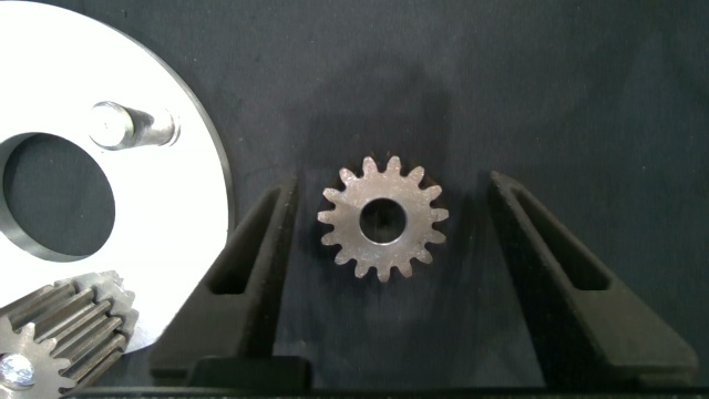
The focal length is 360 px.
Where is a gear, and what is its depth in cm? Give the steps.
Location: (390, 254)
Endpoints: (321, 222), (448, 216)
Apparent size = √((448 − 321)² + (222 − 216)²) = 127 px
Actual size ≈ 4.2 cm
Depth = focal length × actual size ÷ apparent size = 360 × 4.2 ÷ 127 = 11.9 cm
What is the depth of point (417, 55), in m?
0.127
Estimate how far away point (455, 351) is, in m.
0.151
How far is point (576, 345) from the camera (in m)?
0.072
